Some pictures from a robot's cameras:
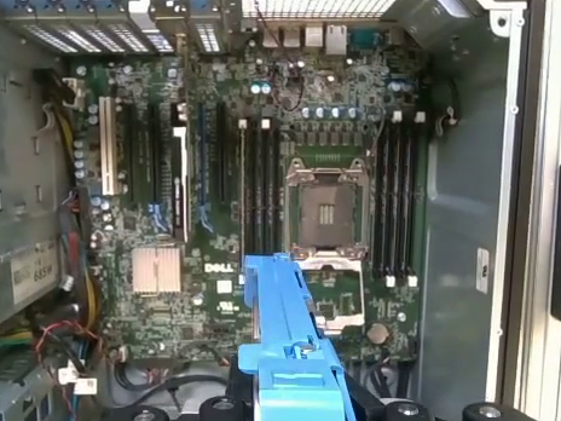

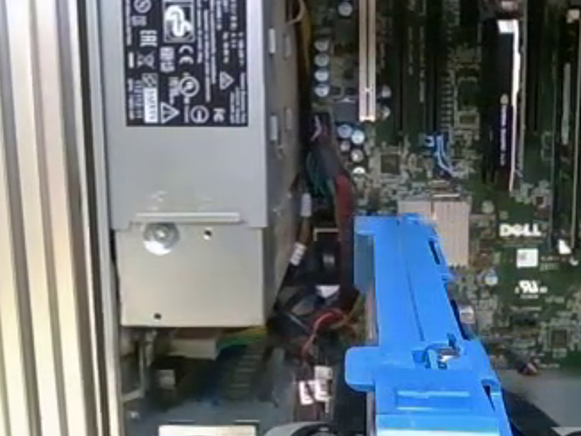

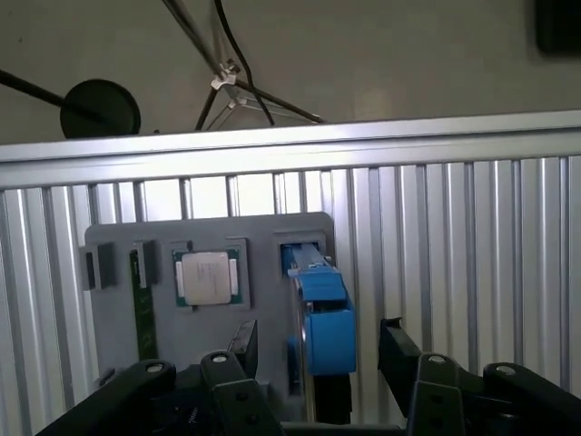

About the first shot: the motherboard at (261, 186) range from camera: 441 mm
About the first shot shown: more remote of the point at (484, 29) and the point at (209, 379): The point at (209, 379)
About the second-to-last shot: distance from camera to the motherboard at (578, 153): 424 mm
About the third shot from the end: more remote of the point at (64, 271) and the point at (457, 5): The point at (64, 271)
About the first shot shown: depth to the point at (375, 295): 461 mm
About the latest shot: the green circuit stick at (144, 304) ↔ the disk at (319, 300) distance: 189 mm
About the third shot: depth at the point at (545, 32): 1063 mm
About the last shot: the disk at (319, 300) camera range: 156 mm
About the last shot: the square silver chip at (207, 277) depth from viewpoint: 289 mm
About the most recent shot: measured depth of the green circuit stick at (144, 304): 289 mm
